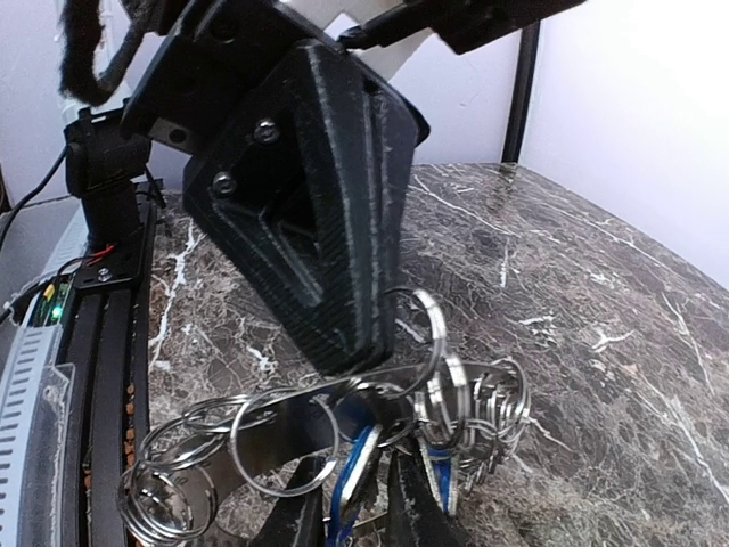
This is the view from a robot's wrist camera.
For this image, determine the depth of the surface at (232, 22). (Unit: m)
0.081m
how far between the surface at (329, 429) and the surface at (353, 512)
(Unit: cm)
2.0cm
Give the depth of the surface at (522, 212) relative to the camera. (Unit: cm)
53.6cm
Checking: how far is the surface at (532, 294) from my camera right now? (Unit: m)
0.356m
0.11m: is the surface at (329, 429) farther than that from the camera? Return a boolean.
False
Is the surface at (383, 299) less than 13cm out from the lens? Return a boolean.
True
